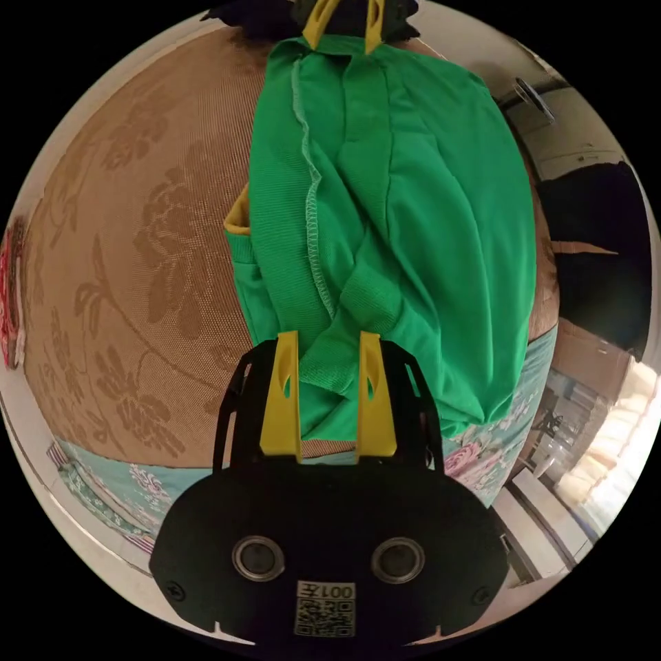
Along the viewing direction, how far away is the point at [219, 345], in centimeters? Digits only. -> 15.1
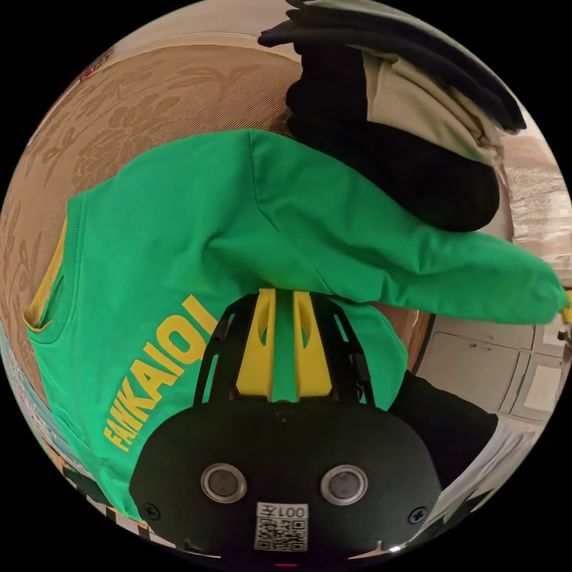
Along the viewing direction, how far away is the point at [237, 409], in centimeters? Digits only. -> 4.9
